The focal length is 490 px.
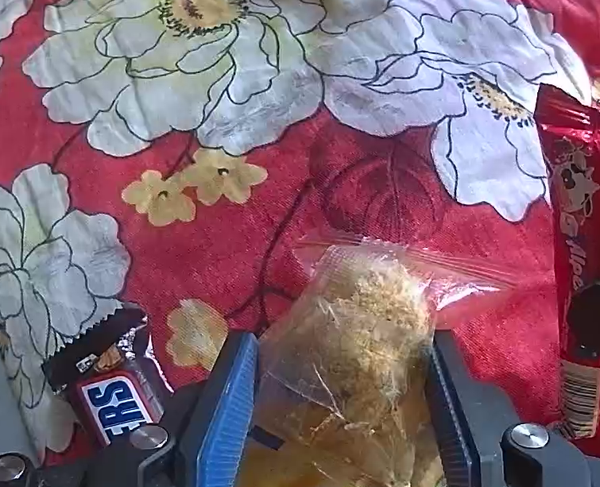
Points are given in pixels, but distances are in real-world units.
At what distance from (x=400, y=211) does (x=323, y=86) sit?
0.059 meters

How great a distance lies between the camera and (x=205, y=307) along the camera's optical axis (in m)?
0.150

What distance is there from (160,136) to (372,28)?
9.8 centimetres

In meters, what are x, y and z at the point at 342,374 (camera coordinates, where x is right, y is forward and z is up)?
(0.010, 0.113, -0.031)

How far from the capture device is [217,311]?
15.0cm

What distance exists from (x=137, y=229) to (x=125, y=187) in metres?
0.019

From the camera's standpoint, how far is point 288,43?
198mm

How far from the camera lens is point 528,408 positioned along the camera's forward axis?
14.1cm

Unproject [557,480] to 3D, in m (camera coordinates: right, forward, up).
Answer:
(0.040, 0.063, -0.038)

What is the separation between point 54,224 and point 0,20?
0.489 ft

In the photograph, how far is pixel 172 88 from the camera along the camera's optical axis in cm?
19.0

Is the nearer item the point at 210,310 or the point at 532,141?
the point at 210,310

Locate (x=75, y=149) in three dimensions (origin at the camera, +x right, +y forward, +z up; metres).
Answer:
(-0.090, 0.178, 0.036)

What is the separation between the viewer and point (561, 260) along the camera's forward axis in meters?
0.115

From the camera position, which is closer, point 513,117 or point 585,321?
point 585,321

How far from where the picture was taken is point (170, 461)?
0.077 m

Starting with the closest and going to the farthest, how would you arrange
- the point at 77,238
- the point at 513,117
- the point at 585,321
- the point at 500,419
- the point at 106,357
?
the point at 500,419 < the point at 585,321 < the point at 106,357 < the point at 77,238 < the point at 513,117

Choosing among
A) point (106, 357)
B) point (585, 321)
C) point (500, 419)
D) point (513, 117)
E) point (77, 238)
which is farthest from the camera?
point (513, 117)

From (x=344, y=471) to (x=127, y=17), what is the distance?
0.215 m

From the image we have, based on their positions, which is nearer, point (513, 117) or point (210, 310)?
point (210, 310)

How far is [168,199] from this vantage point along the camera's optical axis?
16.6cm

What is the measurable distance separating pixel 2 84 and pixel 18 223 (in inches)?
3.23

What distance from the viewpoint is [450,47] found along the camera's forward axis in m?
0.192
